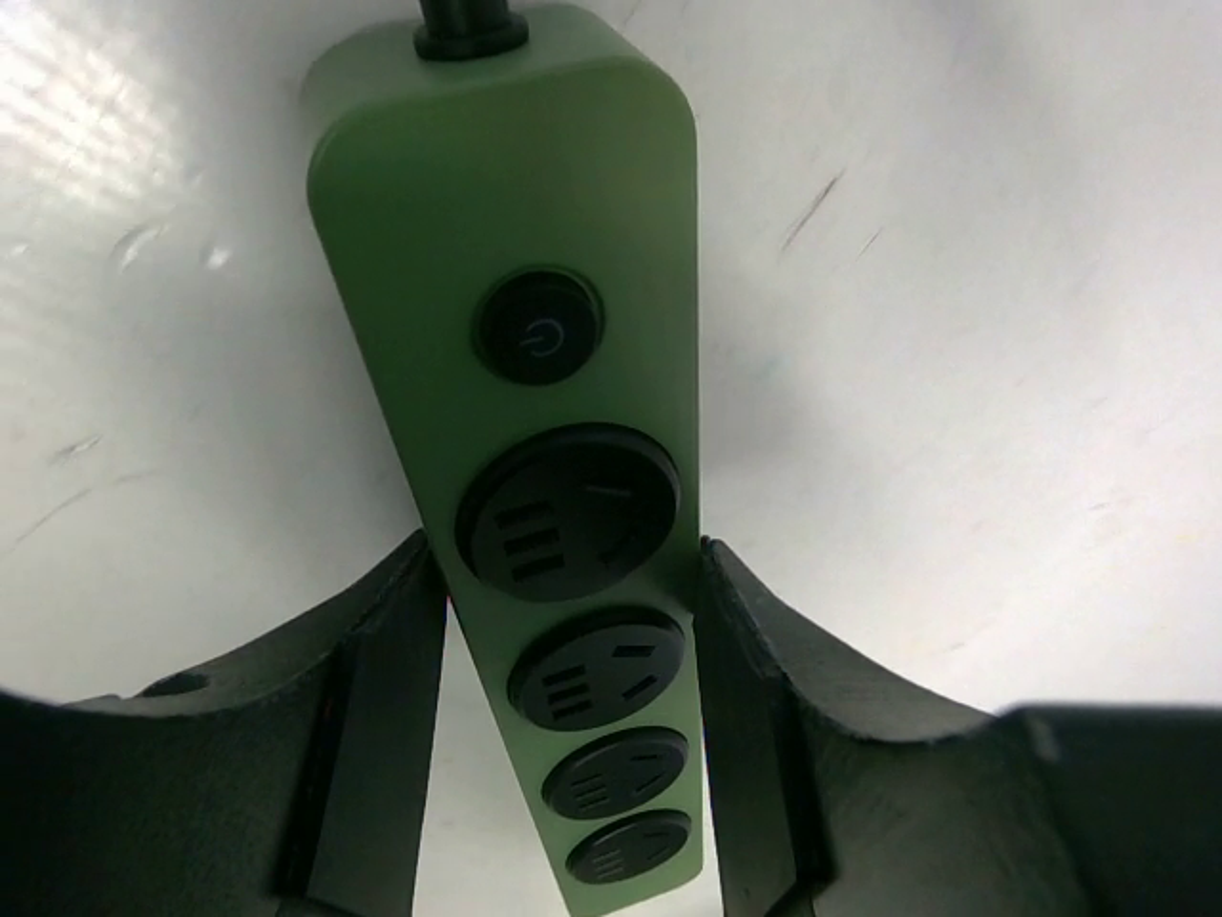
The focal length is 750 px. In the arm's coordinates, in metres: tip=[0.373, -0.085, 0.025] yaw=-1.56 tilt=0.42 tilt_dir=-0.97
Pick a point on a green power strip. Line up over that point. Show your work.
Green power strip: at (503, 201)
Going straight down, the gripper lands at: (578, 552)
Error right in the image ≈ -0.013 m
Error up in the image ≈ 0.077 m
Image right, in the arm's axes = (cos(yaw), sin(yaw)) = (cos(-1.56), sin(-1.56)) = (0.011, -1.000)
Image up, in the arm's axes = (-sin(yaw), cos(yaw)) = (1.000, 0.011)
Move = error right × image right + error up × image up = -0.013 × (0.011, -1.000) + 0.077 × (1.000, 0.011) = (0.077, 0.014) m
Target = tip + move = (0.373, -0.085) + (0.077, 0.014) = (0.450, -0.071) m
Length of the move = √(0.077² + 0.014²) = 0.078 m
Already lined up (within 0.02 m)? 0.078 ≥ 0.02, so no
